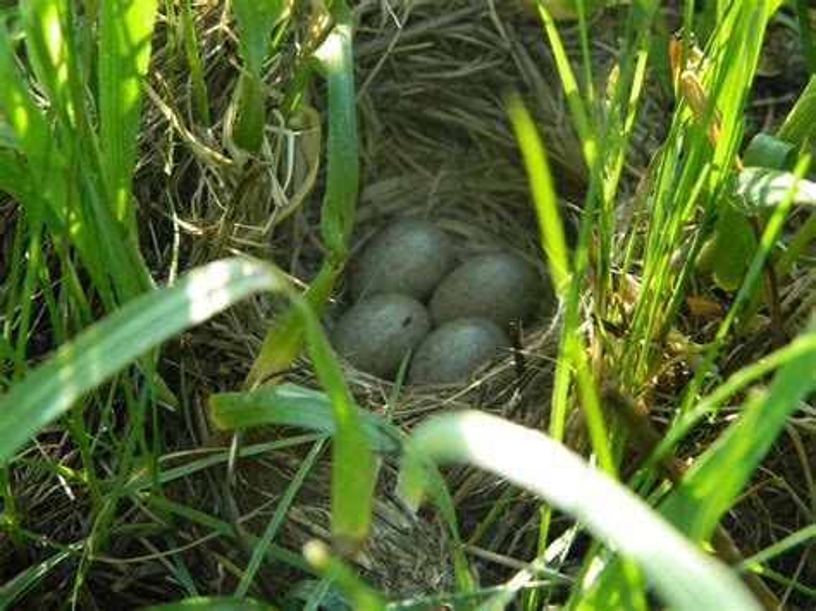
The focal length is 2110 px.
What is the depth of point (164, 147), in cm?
34.5
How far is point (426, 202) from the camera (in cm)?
44.5
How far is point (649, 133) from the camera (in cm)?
38.8
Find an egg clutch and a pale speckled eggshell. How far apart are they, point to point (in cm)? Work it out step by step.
Egg clutch: at (432, 305), depth ~ 42.8 cm
Pale speckled eggshell: at (489, 290), depth ~ 41.6 cm
Difference in the image plane ~ 1.1 cm
Depth difference = 42.8 - 41.6 = 1.2 cm
Distance = sqrt(difference in the image plane**2 + depth difference**2) = sqrt(1.1**2 + 1.2**2) = 1.6 cm
